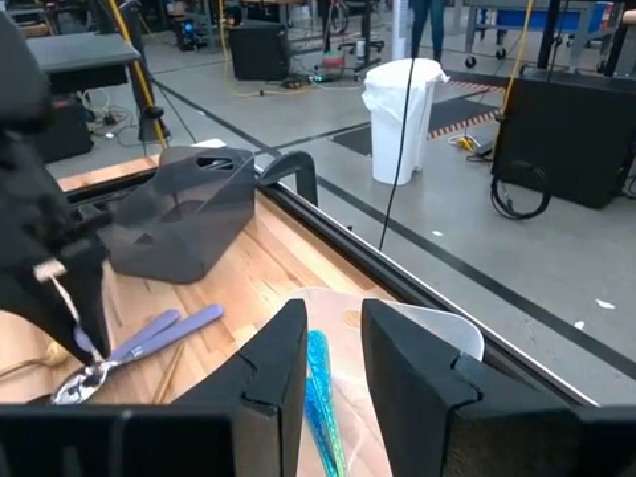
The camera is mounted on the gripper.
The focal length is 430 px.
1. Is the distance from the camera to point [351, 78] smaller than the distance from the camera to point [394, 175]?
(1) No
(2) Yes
1
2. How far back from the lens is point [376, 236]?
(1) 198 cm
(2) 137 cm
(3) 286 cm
1
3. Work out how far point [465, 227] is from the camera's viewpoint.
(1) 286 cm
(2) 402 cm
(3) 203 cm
3
